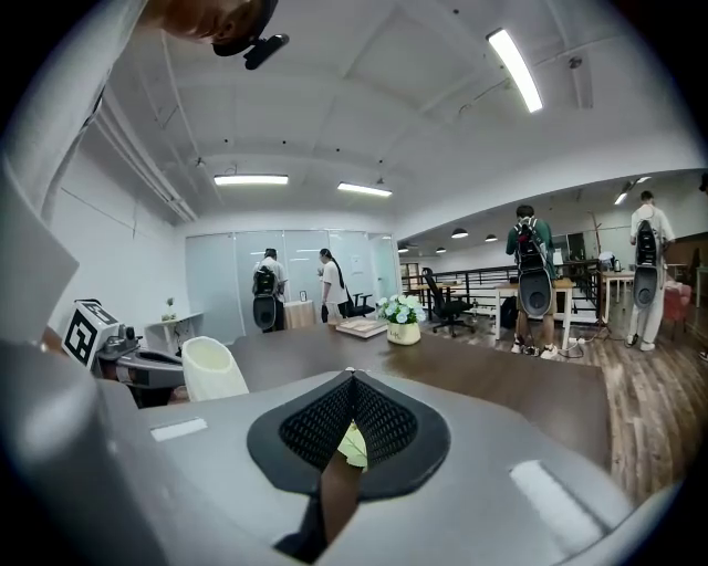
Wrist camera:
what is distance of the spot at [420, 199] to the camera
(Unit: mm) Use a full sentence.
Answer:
The depth of the spot at [420, 199] is 3784 mm.
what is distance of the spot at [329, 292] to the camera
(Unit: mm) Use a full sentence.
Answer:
The depth of the spot at [329, 292] is 2320 mm.
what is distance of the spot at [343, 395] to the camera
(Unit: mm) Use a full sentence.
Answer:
The depth of the spot at [343, 395] is 86 mm.
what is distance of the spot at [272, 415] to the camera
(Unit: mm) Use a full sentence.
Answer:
The depth of the spot at [272, 415] is 51 mm.
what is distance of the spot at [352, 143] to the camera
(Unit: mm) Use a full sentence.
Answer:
The depth of the spot at [352, 143] is 2662 mm.
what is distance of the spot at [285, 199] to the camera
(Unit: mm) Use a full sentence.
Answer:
The depth of the spot at [285, 199] is 3461 mm.
